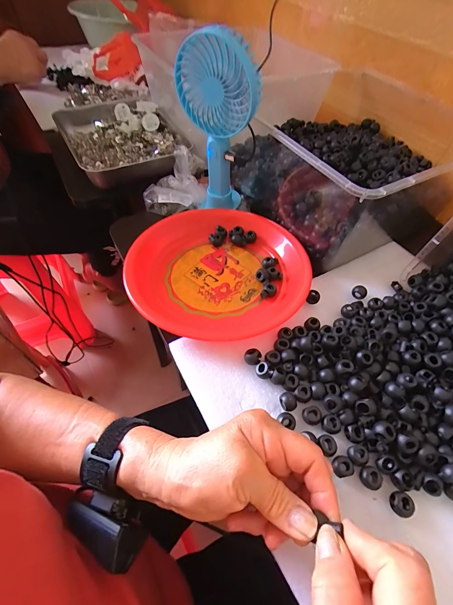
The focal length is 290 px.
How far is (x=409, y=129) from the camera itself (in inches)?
19.64

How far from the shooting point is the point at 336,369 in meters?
0.294

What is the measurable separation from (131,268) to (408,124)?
0.521 metres

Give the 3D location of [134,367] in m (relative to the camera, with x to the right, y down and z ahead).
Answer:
(-0.343, 0.243, 1.082)

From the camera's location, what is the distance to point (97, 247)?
2.747 ft

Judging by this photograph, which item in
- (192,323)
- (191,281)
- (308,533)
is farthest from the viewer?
(191,281)

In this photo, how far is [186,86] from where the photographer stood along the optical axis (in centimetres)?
35.5

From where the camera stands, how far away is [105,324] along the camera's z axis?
1223 millimetres

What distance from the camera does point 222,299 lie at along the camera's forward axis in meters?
0.361

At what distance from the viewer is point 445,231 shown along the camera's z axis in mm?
334

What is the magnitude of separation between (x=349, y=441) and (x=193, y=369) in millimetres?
163

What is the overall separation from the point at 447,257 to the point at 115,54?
79.9 cm

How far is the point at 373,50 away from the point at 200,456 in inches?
25.83

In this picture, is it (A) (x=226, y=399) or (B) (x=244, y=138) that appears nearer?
(A) (x=226, y=399)

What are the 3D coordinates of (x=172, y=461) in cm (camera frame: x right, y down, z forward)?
(-3.9, 11.6, 21.2)

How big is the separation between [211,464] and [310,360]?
0.155 metres

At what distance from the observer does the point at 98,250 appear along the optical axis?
863 millimetres

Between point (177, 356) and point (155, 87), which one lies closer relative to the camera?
point (177, 356)

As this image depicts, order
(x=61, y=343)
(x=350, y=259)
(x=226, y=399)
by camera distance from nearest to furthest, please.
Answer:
(x=226, y=399) < (x=350, y=259) < (x=61, y=343)

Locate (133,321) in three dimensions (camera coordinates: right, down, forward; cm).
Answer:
(-38.0, 7.6, 118.7)

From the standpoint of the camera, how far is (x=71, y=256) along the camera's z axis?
124.2cm

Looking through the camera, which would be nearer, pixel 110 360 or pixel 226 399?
pixel 226 399

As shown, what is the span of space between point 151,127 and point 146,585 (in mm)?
692
